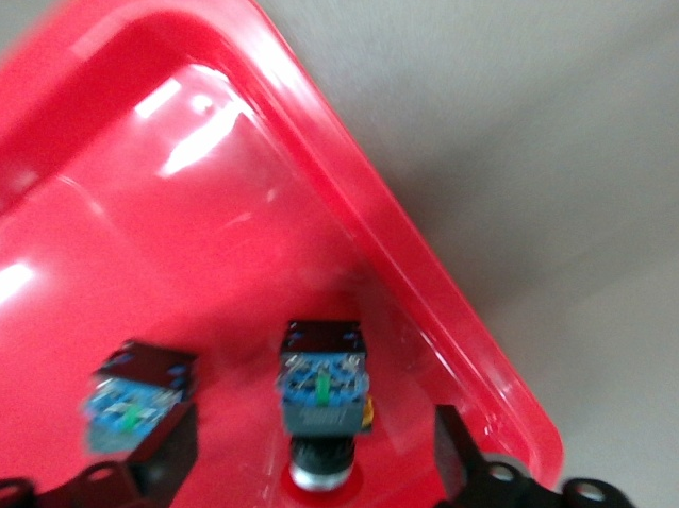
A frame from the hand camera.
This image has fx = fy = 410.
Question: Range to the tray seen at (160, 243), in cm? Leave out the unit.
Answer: 16.8

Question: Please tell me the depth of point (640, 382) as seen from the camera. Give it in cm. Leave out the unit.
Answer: 20.2

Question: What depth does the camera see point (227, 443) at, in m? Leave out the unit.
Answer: 0.201

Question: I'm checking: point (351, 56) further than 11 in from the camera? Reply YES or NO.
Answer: NO

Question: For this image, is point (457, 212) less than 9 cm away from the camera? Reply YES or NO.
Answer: NO

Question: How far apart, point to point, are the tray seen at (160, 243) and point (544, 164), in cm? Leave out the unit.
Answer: 15.9

